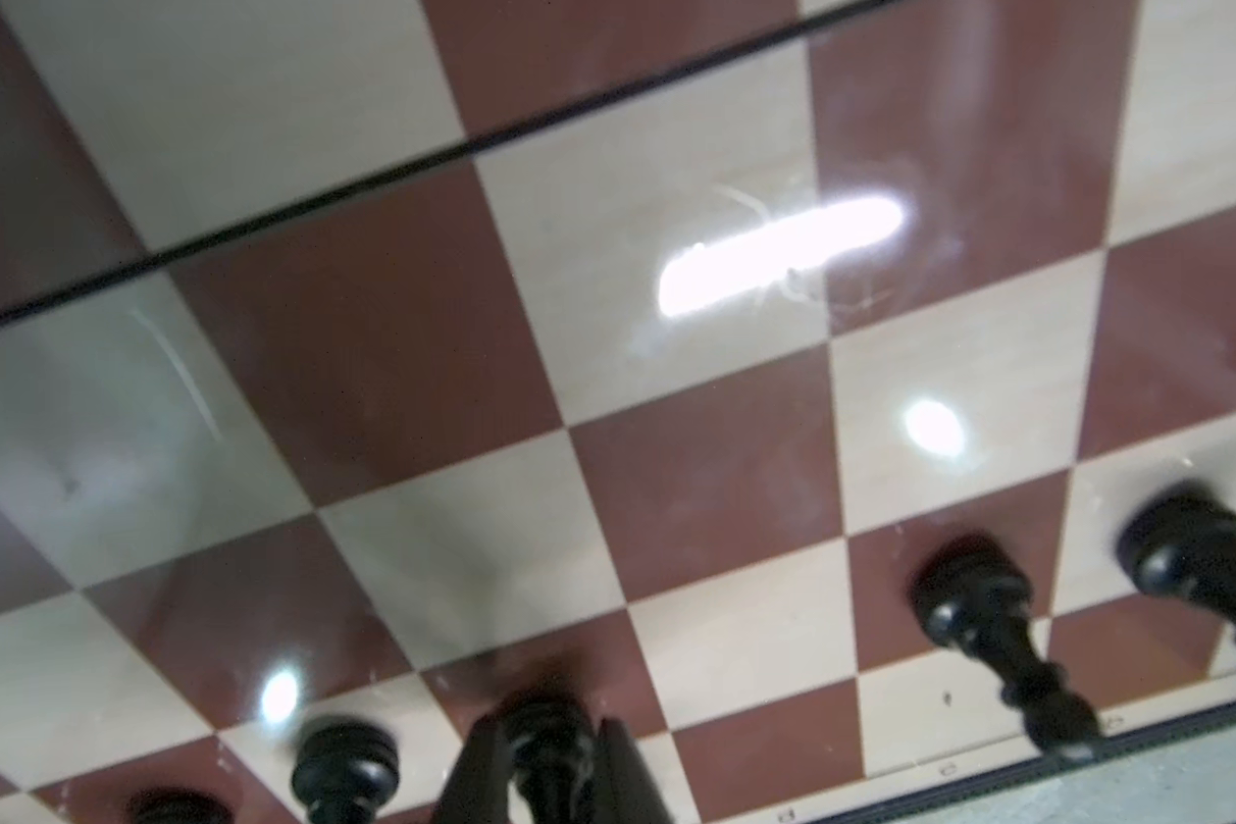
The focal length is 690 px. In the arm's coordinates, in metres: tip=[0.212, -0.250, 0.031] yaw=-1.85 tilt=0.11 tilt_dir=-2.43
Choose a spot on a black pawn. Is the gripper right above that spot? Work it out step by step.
Black pawn: pixel (542, 744)
Spot straight below the gripper: (536, 700)
Offset right in the image ≈ 0.001 m
Offset up in the image ≈ -0.006 m
Image right, in the arm's axes = (cos(yaw), sin(yaw)) = (cos(-1.85), sin(-1.85)) = (-0.276, -0.961)
Image up, in the arm's axes = (-sin(yaw), cos(yaw)) = (0.961, -0.276)
Move = offset right * image right + offset up * image up = 0.001 * (-0.276, -0.961) + (-0.006) * (0.961, -0.276) = (-0.006, 0.001) m
New position = tip + move = (0.212, -0.250) + (-0.006, 0.001) = (0.206, -0.249) m
Length of the move = sqrt((-0.006)^2 + 0.001^2) = 0.006 m
Lined up (within 0.02 m)? 0.006 < 0.02, so yes
